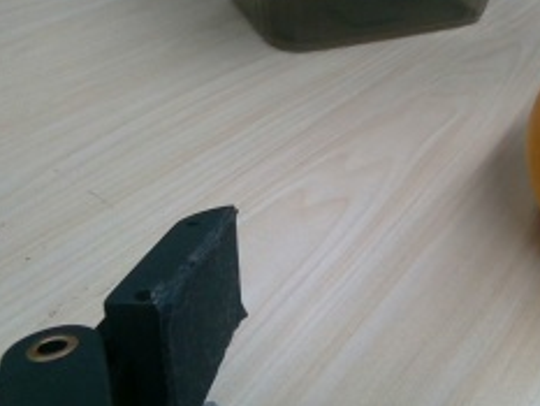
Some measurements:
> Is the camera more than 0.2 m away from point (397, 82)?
Yes
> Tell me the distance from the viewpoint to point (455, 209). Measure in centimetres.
Approximately 25 cm
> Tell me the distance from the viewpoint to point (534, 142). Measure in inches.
Approximately 8 in
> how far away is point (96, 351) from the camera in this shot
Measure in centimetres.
Approximately 7 cm
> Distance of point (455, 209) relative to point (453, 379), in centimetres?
Approximately 9 cm
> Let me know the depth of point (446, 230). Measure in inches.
Approximately 9 in
